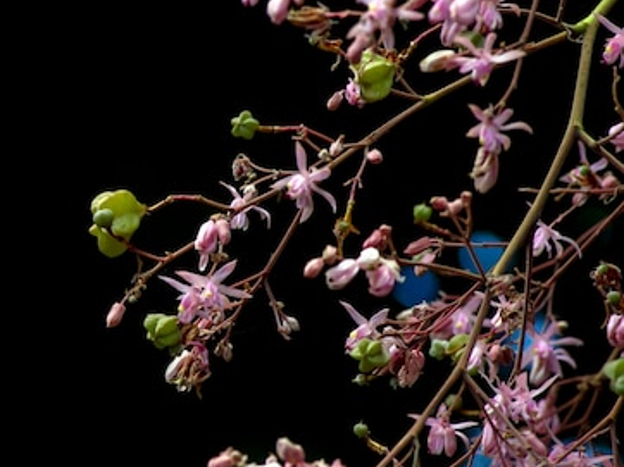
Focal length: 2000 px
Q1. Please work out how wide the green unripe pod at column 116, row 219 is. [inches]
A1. 0.4 in.

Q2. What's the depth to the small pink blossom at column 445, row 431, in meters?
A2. 0.401 m.

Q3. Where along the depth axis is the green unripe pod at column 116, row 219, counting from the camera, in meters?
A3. 0.401 m.

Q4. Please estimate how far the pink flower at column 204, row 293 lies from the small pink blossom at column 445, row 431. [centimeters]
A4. 5.6 cm.

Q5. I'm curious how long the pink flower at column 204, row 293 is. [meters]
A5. 0.014 m.

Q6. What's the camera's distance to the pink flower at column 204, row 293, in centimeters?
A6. 40.3 cm.

